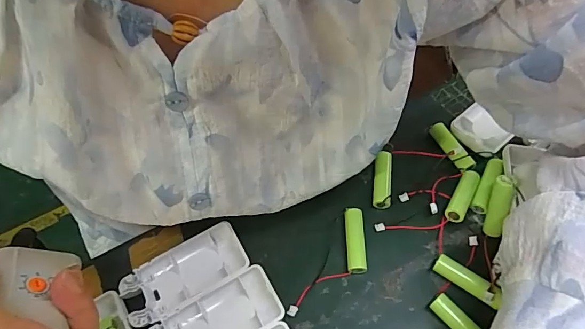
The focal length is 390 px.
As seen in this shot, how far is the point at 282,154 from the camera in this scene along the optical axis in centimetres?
27.8

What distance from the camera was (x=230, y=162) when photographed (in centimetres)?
25.7

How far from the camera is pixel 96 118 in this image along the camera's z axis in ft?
0.721

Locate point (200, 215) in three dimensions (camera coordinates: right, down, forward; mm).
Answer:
(-63, 35, 268)

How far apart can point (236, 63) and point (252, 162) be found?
0.256 feet

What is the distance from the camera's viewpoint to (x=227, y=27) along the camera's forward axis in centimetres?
21.0

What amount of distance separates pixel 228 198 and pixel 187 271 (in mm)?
88

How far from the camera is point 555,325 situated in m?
0.176

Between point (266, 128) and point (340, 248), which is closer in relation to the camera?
point (266, 128)

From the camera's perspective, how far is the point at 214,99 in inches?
9.09

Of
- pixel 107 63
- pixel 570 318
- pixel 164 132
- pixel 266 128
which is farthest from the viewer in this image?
pixel 266 128

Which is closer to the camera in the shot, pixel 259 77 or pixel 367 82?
pixel 259 77

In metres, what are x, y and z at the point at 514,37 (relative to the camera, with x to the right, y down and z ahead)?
(0.113, -0.065, 0.201)

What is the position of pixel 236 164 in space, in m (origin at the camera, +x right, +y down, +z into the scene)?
(-0.037, 0.000, 0.262)

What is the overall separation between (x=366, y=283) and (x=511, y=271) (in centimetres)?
10.8

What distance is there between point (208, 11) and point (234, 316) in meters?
0.211

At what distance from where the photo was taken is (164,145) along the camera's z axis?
9.27 inches

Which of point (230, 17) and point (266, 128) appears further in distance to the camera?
point (266, 128)

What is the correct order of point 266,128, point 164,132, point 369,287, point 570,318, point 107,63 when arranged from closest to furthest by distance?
point 570,318 < point 107,63 < point 164,132 < point 266,128 < point 369,287

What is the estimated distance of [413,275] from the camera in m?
0.300

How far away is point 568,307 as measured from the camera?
0.178 metres

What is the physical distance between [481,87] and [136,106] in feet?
0.668

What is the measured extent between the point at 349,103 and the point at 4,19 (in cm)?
19.0
